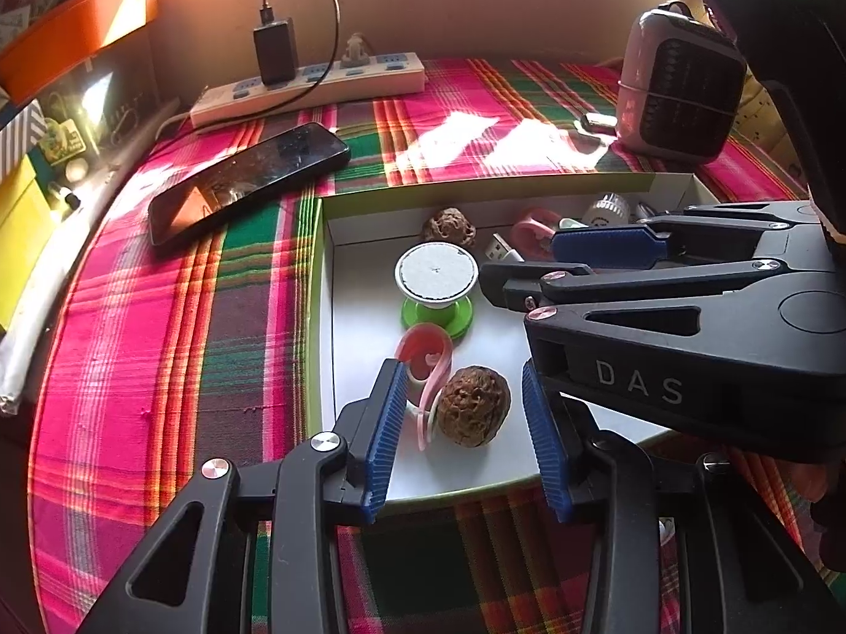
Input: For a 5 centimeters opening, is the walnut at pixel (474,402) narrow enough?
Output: yes
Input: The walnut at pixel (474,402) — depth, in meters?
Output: 0.121 meters
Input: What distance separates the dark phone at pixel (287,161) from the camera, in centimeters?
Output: 24.5 centimeters
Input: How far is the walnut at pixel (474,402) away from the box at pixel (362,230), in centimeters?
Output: 11.7 centimeters
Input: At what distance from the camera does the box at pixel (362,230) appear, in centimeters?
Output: 19.9 centimeters
